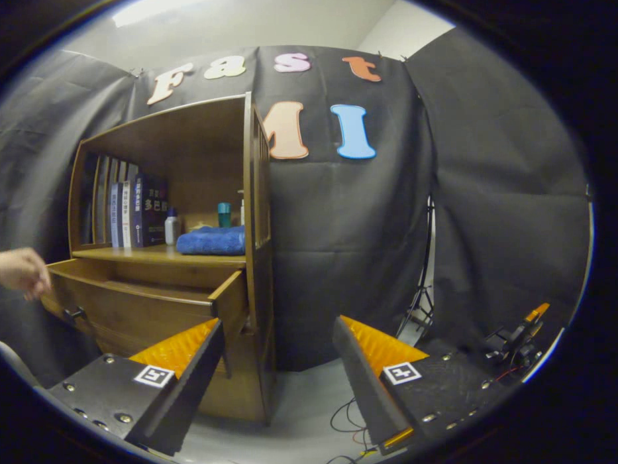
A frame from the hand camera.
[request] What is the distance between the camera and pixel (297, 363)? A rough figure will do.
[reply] about 92 cm
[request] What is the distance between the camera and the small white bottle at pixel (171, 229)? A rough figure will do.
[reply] about 65 cm
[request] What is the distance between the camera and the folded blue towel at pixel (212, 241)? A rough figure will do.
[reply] about 42 cm
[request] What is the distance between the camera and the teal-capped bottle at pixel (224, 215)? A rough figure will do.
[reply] about 68 cm
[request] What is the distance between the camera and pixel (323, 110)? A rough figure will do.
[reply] about 85 cm
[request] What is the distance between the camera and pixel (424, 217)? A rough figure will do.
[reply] about 100 cm
